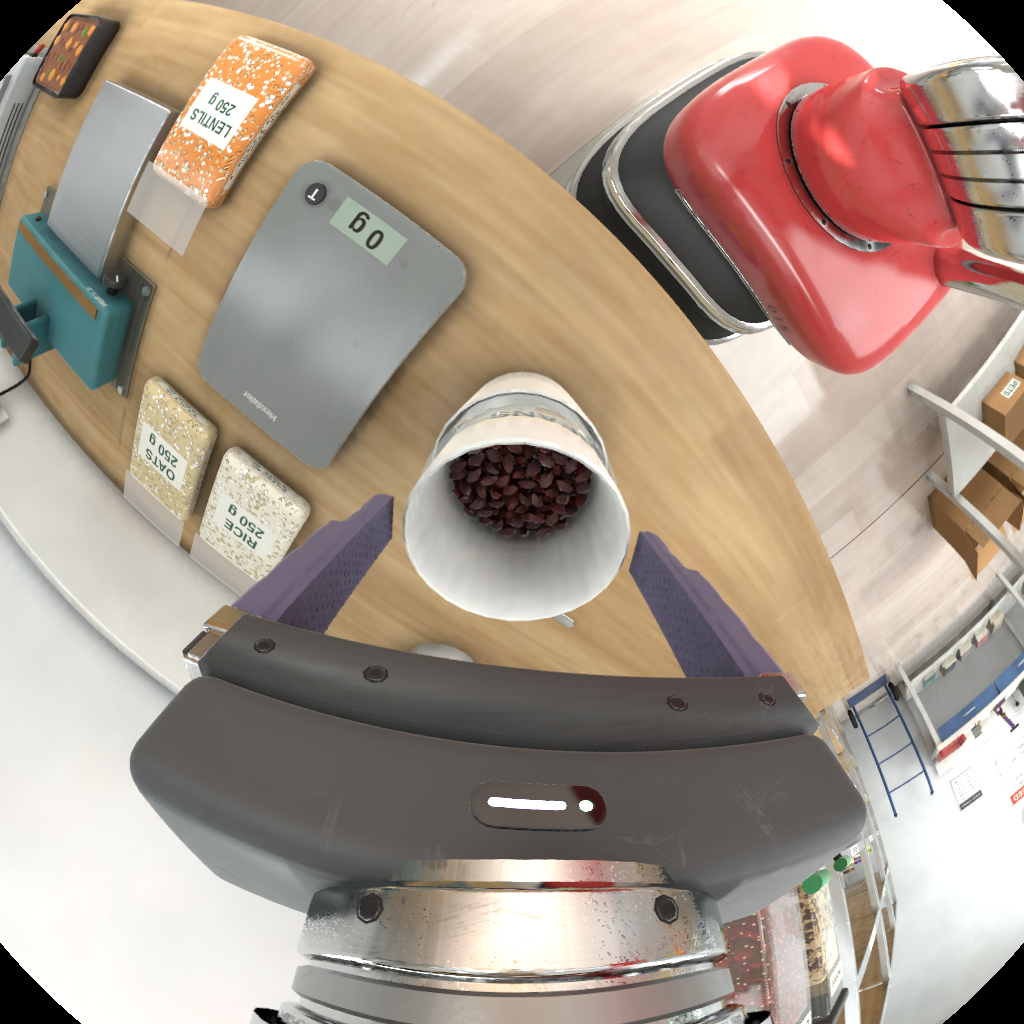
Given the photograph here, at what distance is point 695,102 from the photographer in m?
0.19

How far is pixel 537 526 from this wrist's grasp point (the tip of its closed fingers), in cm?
5.9

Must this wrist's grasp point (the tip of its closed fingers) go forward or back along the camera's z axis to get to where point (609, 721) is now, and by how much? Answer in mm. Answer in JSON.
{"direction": "back", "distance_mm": 144}

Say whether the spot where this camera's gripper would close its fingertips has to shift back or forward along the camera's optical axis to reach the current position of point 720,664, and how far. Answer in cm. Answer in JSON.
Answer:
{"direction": "back", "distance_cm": 9.9}

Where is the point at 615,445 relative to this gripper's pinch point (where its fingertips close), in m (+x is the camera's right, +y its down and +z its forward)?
(0.085, -0.068, 0.119)

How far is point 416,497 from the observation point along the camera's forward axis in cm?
18.6

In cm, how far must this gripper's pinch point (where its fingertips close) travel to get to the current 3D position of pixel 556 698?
14.1

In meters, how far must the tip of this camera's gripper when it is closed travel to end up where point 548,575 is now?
0.05

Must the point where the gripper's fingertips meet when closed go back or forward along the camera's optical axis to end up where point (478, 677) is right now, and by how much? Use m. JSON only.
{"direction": "back", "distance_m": 0.136}

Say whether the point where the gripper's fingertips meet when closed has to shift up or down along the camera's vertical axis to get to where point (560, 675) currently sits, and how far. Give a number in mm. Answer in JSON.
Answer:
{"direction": "down", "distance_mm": 21}

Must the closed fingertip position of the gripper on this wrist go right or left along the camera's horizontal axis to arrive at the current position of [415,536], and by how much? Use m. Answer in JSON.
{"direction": "left", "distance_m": 0.051}

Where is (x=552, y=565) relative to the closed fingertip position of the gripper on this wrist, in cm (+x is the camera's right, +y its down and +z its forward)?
(2.3, 2.1, 3.9)

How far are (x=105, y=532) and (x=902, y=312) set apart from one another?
3.177ft

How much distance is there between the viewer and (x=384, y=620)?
1.523 ft

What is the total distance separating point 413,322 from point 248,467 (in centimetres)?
21.7

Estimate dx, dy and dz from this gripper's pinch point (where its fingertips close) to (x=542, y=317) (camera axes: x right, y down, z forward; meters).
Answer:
(0.021, -0.155, 0.065)

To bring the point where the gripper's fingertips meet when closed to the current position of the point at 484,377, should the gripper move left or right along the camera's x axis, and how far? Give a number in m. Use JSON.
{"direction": "left", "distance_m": 0.023}

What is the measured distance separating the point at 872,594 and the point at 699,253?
2.31 m

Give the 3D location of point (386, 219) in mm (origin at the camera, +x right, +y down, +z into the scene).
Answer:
(-87, -203, 219)

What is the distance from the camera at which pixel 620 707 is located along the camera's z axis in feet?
0.22
